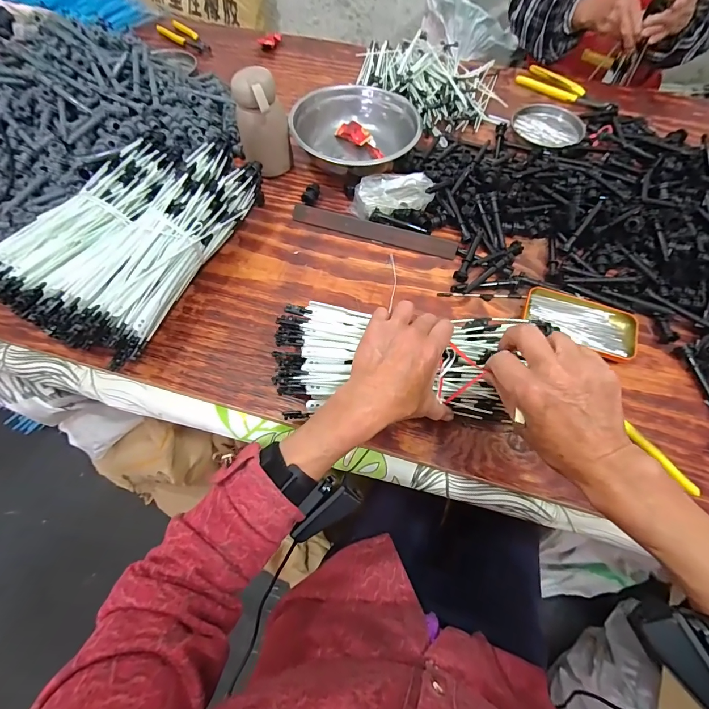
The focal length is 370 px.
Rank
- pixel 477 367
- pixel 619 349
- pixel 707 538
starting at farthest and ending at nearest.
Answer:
1. pixel 619 349
2. pixel 477 367
3. pixel 707 538

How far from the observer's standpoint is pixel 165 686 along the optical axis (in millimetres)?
234

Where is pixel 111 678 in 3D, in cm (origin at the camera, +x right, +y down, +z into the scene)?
(-14.6, 19.5, 22.6)

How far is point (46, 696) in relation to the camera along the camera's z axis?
0.748 feet

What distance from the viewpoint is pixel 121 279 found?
0.44 meters

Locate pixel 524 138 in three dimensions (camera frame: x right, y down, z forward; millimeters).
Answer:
(339, -430, 727)

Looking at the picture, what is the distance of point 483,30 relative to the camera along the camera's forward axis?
1.20 metres

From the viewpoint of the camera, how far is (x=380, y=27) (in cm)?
161.5

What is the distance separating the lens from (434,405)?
1.255ft

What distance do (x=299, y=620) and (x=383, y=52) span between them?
1.10m

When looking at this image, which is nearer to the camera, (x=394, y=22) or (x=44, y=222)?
(x=44, y=222)

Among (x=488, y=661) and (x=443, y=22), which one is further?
(x=443, y=22)

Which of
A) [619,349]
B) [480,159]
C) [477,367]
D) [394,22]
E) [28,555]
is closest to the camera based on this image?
[477,367]

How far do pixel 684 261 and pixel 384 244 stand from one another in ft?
1.44

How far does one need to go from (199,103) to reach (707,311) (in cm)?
92.1

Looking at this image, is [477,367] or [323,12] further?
[323,12]

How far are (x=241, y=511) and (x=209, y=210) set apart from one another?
0.39 meters

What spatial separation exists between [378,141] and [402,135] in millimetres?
56

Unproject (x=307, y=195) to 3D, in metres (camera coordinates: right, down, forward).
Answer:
(-0.078, -0.269, 0.626)

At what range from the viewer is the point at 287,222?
61.9cm

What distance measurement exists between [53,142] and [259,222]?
385mm

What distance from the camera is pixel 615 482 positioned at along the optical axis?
0.876ft

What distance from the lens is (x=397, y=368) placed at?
13.43 inches
